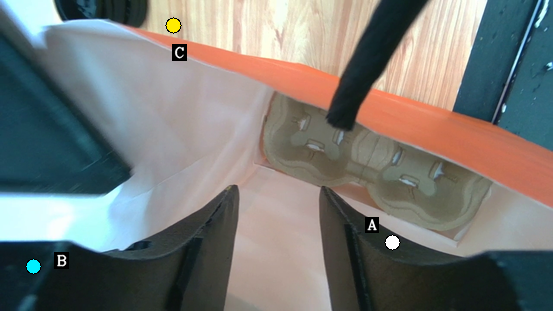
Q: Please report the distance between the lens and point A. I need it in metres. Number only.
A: 0.078
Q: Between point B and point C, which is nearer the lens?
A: point B
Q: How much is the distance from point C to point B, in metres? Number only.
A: 0.452
